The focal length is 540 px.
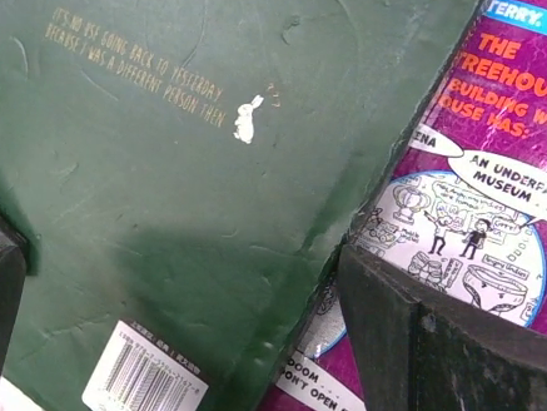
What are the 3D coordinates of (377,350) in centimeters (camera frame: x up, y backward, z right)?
(-3.1, -12.1, 2.2)

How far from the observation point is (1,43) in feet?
0.573

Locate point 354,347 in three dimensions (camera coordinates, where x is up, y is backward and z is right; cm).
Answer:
(-3.4, -13.6, 1.9)

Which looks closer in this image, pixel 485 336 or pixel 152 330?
pixel 485 336

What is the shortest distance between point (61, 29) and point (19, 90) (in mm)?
26

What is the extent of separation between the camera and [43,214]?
17.4cm

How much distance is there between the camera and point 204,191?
159 mm

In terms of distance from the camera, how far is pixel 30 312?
0.581ft

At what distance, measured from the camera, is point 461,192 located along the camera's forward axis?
0.495 feet

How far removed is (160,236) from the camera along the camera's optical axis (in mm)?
163

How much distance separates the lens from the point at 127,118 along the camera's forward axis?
0.165 m

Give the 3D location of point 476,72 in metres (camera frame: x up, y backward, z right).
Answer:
(0.035, -0.149, 0.053)

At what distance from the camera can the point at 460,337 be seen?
88mm

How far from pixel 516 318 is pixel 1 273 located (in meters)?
0.129

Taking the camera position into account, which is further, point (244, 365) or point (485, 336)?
point (244, 365)

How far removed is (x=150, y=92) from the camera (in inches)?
6.36

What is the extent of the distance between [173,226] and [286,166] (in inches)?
1.53

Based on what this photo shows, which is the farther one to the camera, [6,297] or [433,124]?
[433,124]

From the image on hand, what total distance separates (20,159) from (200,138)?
0.067 m

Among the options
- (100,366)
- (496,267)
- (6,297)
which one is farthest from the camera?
(100,366)

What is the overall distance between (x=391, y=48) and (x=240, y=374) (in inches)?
3.89

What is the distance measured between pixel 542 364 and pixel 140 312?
0.120 metres

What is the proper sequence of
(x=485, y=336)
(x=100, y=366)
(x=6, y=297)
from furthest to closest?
(x=100, y=366) > (x=6, y=297) > (x=485, y=336)
